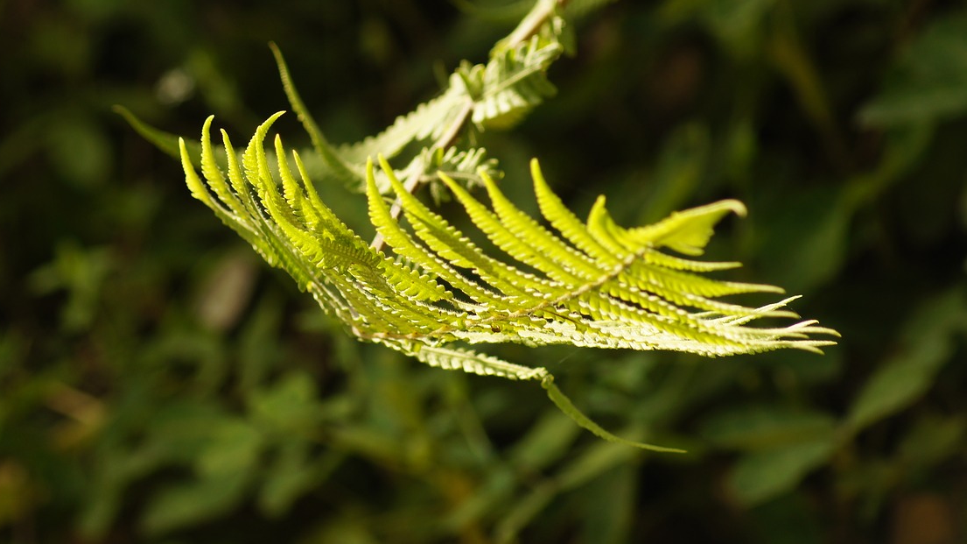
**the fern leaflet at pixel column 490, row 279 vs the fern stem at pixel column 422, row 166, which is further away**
the fern stem

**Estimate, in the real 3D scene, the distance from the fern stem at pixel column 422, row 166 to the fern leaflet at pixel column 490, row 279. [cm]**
Somewhere around 4.6cm.

